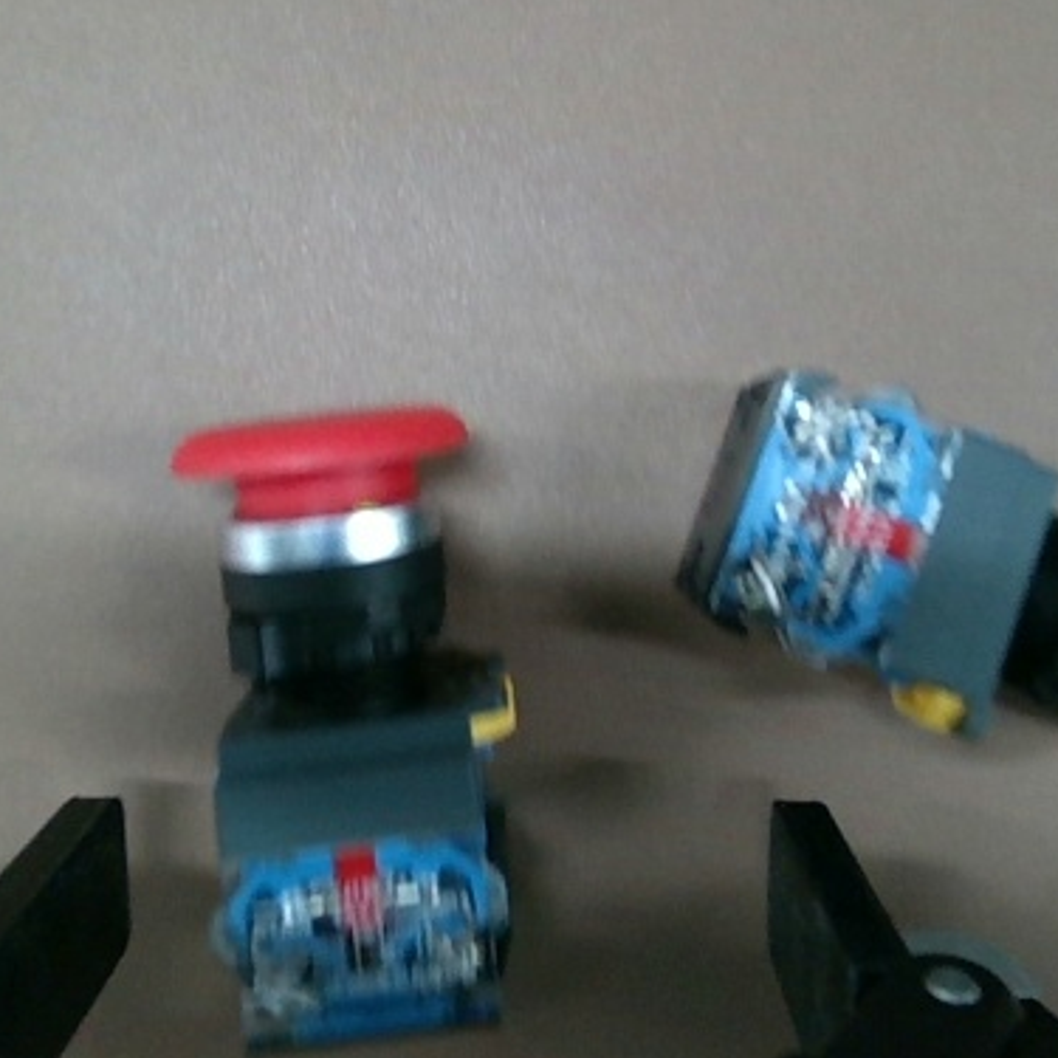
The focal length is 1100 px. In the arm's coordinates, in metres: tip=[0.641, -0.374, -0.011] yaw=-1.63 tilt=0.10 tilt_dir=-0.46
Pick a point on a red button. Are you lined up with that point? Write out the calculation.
Red button: pixel (348, 712)
Where the gripper would land: (450, 826)
Gap right in the picture ≈ -0.012 m
Gap up in the picture ≈ 0.023 m
Picture right, in the arm's axes = (cos(yaw), sin(yaw)) = (cos(-1.63), sin(-1.63)) = (-0.059, -0.998)
Picture up, in the arm's axes = (-sin(yaw), cos(yaw)) = (0.998, -0.059)
Move = gap right · picture right + gap up · picture up = -0.012 · (-0.059, -0.998) + 0.023 · (0.998, -0.059) = (0.024, 0.011) m
Goal = tip + move = (0.641, -0.374) + (0.024, 0.011) = (0.665, -0.363) m
Length of the move = √(0.024² + 0.011²) = 0.026 m
Lined up (within 0.02 m)? 0.026 ≥ 0.02, so no
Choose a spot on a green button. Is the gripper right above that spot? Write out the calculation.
Green button: pixel (991, 585)
Where the gripper would land: (450, 826)
Gap right in the picture ≈ 0.072 m
Gap up in the picture ≈ 0.037 m
Picture right, in the arm's axes = (cos(yaw), sin(yaw)) = (cos(-1.63), sin(-1.63)) = (-0.059, -0.998)
Picture up, in the arm's axes = (-sin(yaw), cos(yaw)) = (0.998, -0.059)
Move = gap right · picture right + gap up · picture up = 0.072 · (-0.059, -0.998) + 0.037 · (0.998, -0.059) = (0.033, -0.074) m
Goal = tip + move = (0.641, -0.374) + (0.033, -0.074) = (0.674, -0.448) m
Length of the move = √(0.033² + (-0.074)²) = 0.081 m
Lined up (within 0.02 m)? 0.081 ≥ 0.02, so no
